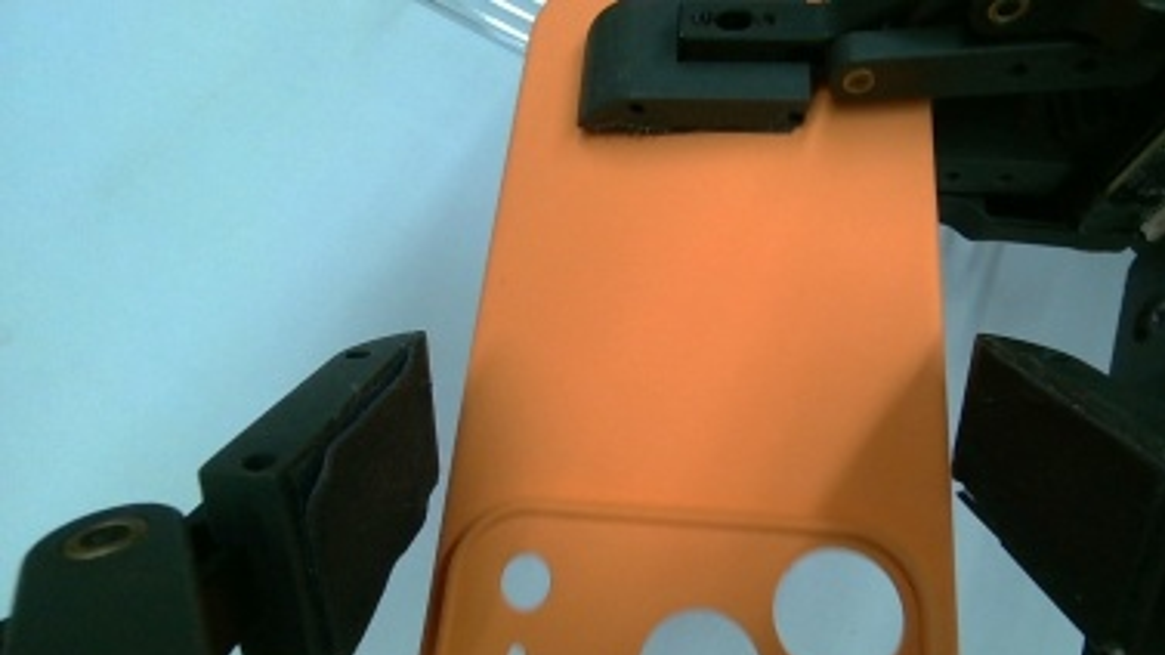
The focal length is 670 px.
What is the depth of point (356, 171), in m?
0.24
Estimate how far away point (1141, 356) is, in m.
0.12
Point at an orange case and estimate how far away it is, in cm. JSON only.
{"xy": [703, 418], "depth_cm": 8.7}
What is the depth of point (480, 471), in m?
0.09
